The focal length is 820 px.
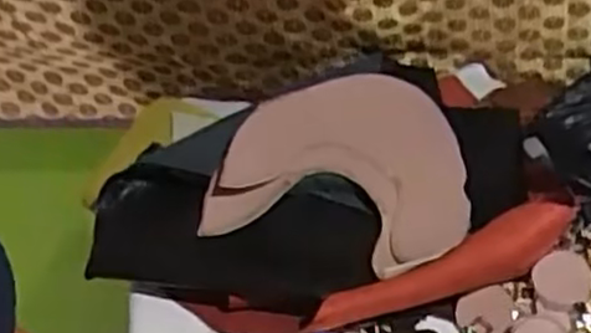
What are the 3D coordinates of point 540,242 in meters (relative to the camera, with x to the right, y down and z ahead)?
(0.147, 0.046, 0.497)

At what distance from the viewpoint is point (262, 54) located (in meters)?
0.66

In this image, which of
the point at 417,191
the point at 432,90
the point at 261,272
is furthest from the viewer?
the point at 432,90

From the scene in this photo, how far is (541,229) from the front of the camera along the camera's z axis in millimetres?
493

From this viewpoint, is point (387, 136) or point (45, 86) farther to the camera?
point (45, 86)

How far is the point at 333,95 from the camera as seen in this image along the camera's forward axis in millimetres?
598

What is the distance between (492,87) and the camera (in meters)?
0.65

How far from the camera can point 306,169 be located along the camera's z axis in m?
0.56

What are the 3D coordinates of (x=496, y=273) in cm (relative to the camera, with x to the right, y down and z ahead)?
(12.3, 6.6, 50.8)

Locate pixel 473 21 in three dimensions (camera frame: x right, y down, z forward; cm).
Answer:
(13.9, -11.3, 64.4)

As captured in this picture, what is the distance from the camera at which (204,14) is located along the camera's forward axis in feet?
2.04

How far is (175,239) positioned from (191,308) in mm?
46

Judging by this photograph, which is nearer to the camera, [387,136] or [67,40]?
[387,136]

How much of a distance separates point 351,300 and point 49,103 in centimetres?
39.2

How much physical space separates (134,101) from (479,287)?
366 mm

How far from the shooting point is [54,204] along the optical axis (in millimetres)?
889

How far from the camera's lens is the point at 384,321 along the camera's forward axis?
1.705 feet

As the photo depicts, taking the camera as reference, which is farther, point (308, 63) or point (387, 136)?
point (308, 63)

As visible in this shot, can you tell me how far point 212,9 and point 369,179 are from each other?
17.8 centimetres

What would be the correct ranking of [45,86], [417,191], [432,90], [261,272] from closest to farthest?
1. [261,272]
2. [417,191]
3. [432,90]
4. [45,86]

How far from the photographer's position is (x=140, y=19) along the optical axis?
0.63 metres

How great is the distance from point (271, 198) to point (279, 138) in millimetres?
43

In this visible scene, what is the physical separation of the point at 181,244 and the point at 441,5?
26.9 centimetres
